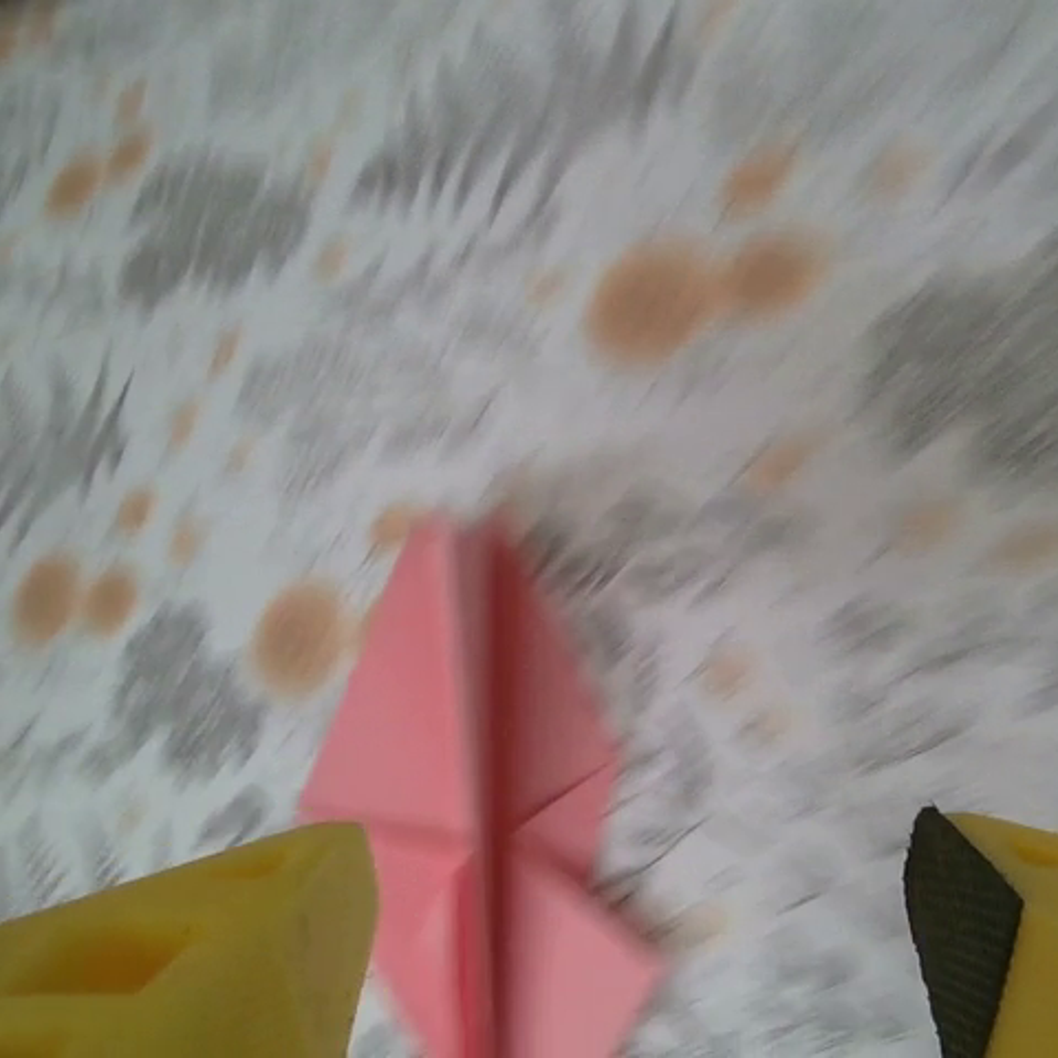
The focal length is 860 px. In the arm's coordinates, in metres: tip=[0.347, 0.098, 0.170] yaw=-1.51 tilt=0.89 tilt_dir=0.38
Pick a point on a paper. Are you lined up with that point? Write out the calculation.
Paper: pixel (470, 750)
Where the gripper would land if lowered vertically: (849, 869)
Error right in the picture ≈ -0.100 m
Error up in the picture ≈ 0.033 m
Picture right, in the arm's axes = (cos(yaw), sin(yaw)) = (cos(-1.51), sin(-1.51)) = (0.061, -0.998)
Picture up, in the arm's axes = (-sin(yaw), cos(yaw)) = (0.998, 0.061)
Move = error right × picture right + error up × picture up = -0.100 × (0.061, -0.998) + 0.033 × (0.998, 0.061) = (0.027, 0.102) m
New position = tip + move = (0.347, 0.098) + (0.027, 0.102) = (0.374, 0.200) m
Distance to move = √(0.027² + 0.102²) = 0.106 m
Lined up (within 0.02 m)? 0.106 ≥ 0.02, so no
